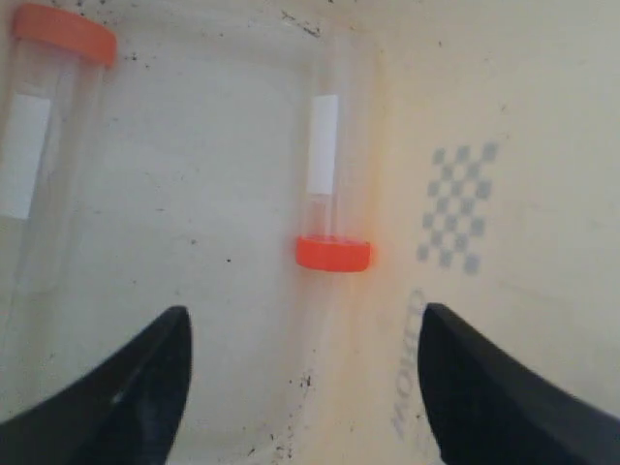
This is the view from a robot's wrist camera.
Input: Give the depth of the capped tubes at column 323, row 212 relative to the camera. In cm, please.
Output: 22.5 cm from the camera.
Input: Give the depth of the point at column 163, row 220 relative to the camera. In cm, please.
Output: 20.1 cm from the camera.
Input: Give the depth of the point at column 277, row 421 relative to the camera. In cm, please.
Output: 22.0 cm from the camera.
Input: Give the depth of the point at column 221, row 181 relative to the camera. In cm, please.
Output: 20.9 cm from the camera.
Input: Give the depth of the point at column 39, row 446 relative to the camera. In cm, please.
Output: 6.2 cm from the camera.
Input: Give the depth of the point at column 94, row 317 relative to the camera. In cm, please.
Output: 19.4 cm from the camera.
